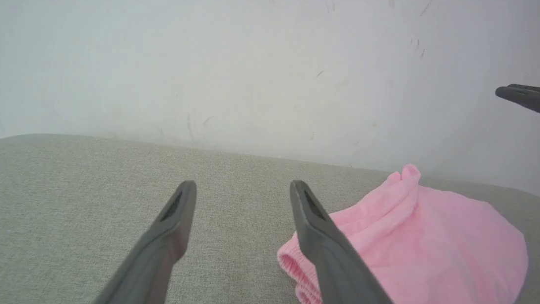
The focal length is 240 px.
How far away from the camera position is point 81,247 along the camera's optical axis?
0.190 metres

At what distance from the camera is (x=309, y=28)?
1.401 feet

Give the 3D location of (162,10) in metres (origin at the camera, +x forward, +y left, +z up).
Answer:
(0.389, 0.174, 0.230)

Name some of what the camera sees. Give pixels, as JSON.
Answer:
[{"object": "garment", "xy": [430, 258]}]

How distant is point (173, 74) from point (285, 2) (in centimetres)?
22.9

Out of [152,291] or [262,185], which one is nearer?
[152,291]

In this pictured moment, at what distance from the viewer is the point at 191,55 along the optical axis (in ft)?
1.412

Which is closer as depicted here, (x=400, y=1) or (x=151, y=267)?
(x=151, y=267)

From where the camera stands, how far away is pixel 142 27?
1.306ft

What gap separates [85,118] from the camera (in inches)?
18.46

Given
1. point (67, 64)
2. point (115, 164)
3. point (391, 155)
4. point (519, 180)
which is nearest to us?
point (115, 164)

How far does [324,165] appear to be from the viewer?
42.2 centimetres

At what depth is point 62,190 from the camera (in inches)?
9.56

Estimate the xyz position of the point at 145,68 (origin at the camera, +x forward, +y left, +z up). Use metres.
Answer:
(0.433, 0.227, 0.152)

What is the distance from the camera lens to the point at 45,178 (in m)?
0.257

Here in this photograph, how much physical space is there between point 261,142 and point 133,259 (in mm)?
479

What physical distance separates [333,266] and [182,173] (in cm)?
27.9

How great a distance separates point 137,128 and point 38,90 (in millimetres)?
193
